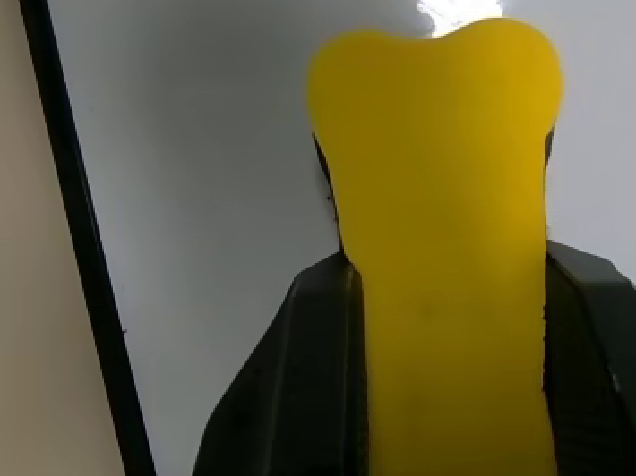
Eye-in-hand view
**What distance separates the eraser at (450, 265) from the camera? Roughly is fine. Tell me briefly.**
About 3 inches from the camera.

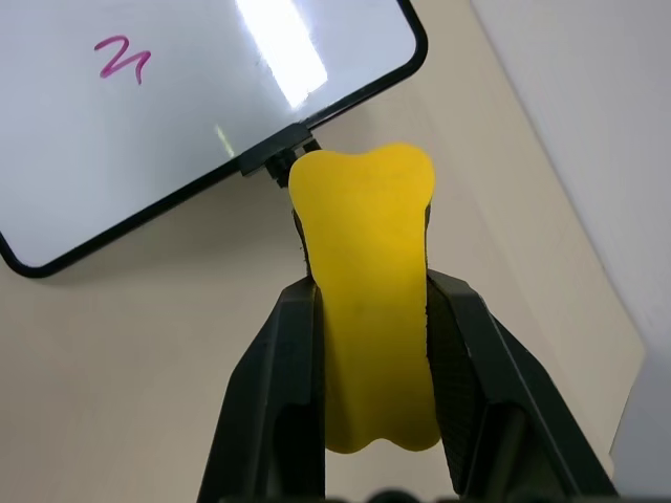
**What distance separates the yellow eraser at (366, 304) from the camera? Roughly is fine. Tell me briefly.**
About 3 inches from the camera.

